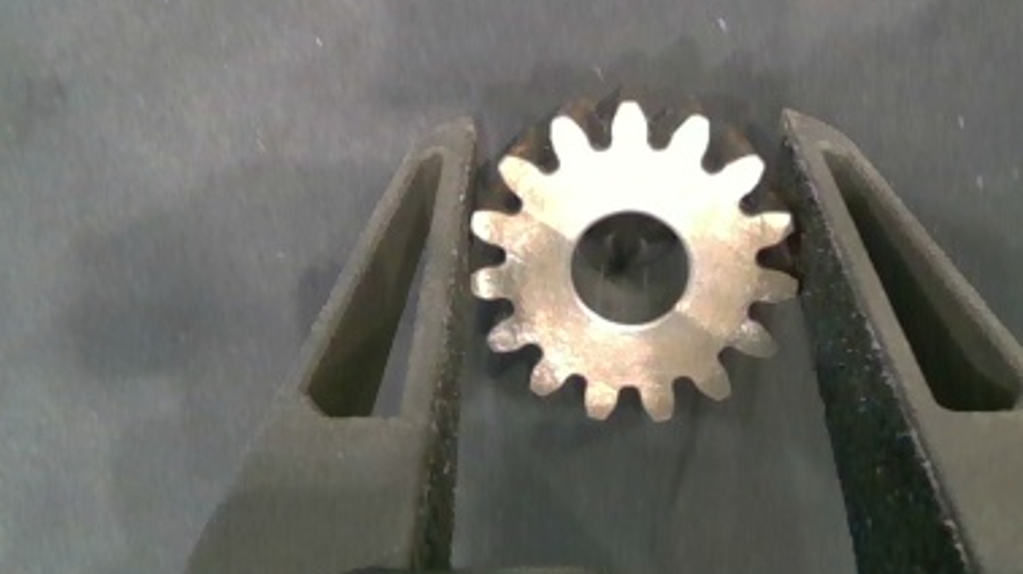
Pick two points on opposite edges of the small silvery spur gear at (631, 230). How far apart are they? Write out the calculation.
True size ~ 3.5 cm
Edges: (626, 101), (639, 396)
Size in the image = sqrt((639 - 626)**2 + (396 - 101)**2) = 295 px
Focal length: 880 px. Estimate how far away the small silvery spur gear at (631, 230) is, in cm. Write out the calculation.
Distance from the camera = focal length * true size / size in the image = 880 * 3.5 / 295 = 10.4 cm
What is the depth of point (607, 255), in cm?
11.6
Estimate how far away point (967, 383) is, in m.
0.08
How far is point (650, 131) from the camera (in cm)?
10.7
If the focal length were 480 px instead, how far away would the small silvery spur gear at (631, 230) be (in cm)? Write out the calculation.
Distance from the camera = focal length * true size / size in the image = 480 * 3.5 / 295 = 5.7 cm
